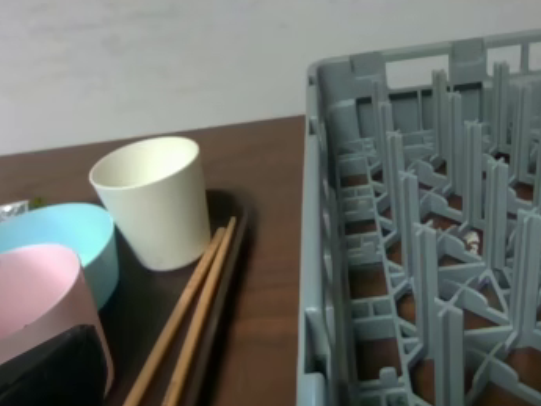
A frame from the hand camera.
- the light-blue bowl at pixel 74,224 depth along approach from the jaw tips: 0.265 m
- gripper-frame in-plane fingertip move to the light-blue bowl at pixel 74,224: Left 0.207 m, then down 0.119 m
